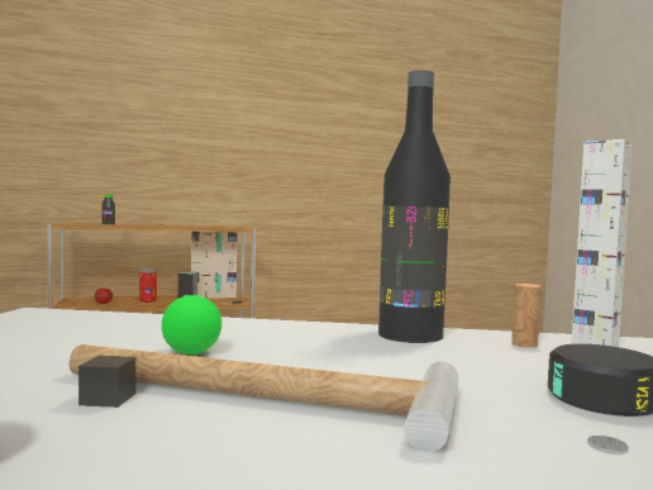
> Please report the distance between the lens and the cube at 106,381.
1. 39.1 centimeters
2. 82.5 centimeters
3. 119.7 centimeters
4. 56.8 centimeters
1.
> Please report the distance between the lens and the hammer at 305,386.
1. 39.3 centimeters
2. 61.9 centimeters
1.
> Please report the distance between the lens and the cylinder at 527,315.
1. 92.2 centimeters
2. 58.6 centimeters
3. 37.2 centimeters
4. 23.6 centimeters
2.
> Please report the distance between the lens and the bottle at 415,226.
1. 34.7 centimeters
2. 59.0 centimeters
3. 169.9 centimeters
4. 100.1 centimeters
2.
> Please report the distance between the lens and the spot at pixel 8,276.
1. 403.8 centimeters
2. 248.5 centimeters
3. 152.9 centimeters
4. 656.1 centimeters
2.
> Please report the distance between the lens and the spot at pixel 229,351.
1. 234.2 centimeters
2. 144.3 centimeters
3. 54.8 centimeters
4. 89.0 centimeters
3.
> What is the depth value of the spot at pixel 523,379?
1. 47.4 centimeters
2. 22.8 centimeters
1.
